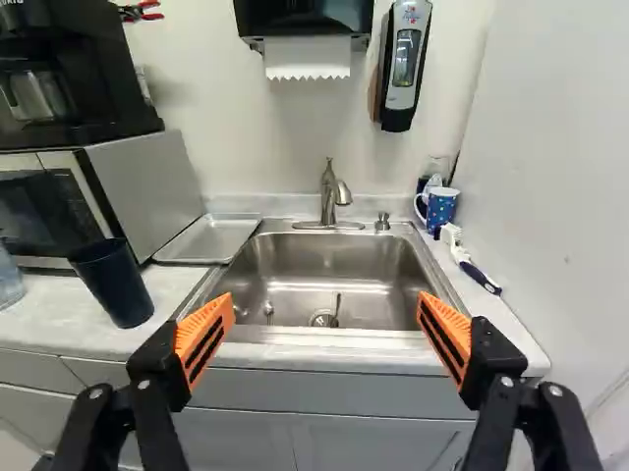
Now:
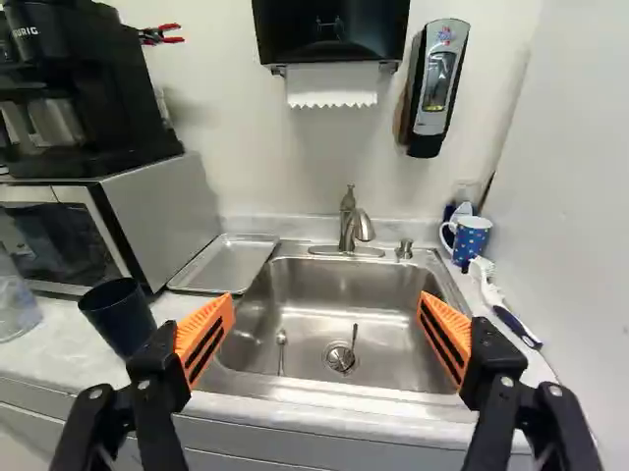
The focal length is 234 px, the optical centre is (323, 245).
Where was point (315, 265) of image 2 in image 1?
[299, 240]
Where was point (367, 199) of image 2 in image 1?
[345, 174]
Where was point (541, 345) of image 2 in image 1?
[500, 290]
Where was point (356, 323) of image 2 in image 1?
[339, 293]
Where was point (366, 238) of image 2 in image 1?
[344, 201]
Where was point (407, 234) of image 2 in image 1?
[384, 207]
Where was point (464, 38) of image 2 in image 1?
[428, 16]
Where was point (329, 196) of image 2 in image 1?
[310, 174]
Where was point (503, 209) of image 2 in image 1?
[470, 178]
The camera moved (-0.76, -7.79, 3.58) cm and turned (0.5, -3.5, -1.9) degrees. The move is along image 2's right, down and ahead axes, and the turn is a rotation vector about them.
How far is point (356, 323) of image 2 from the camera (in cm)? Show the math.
Same point in image 1: (339, 293)
Lens distortion: small
Without the rotation = (339, 293) rotated by (-0.5, 3.5, 1.9) degrees = (352, 296)
Disparity in y = 296 − 323 = -27 px
Pixels from centre = 296 − 245 = 51 px
Depth = (focal length × move down − pixels from centre × move ahead) / disparity = (234 × (-7.79) − 51 × 3.58) / (-27) = (-1822.86 − 182.58) / (-27) = -2005.44 / (-27) = 74.3 cm
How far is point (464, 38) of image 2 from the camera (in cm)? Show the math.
Same point in image 1: (428, 16)
Lens distortion: too large to triangulate
Depth by eye ≈ 48.3 cm
